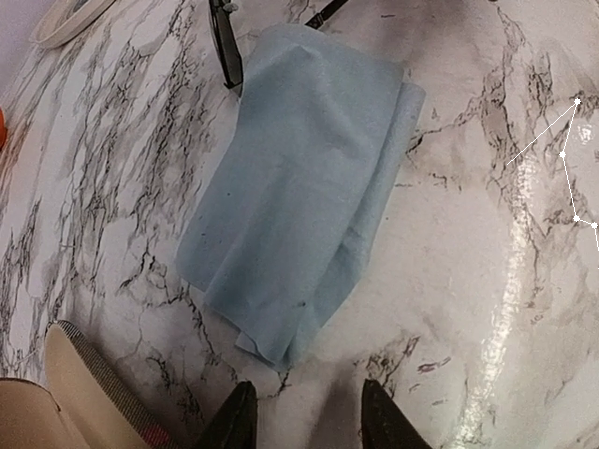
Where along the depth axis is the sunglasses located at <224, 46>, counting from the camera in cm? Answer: approximately 12.5 cm
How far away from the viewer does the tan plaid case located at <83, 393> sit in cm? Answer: approximately 11.6 cm
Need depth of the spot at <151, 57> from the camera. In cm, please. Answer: approximately 18.9 cm
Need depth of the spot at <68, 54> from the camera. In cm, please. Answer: approximately 24.7 cm
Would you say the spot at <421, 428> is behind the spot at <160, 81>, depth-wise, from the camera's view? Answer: no
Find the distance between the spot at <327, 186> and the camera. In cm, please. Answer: approximately 12.4 cm
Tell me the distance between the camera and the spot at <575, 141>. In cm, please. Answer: approximately 10.4 cm
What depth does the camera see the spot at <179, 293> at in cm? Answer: approximately 13.7 cm
